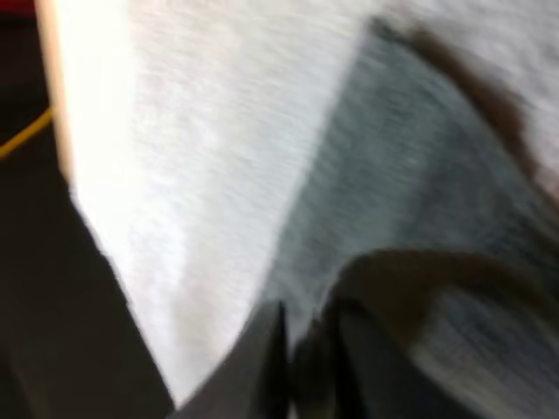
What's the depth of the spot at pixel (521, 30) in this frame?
0.130 m.
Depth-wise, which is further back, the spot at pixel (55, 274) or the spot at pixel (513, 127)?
The spot at pixel (55, 274).
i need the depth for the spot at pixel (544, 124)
0.134 m.
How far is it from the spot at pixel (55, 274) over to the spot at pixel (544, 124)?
1.030 m.
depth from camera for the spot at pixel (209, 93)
0.285 m.
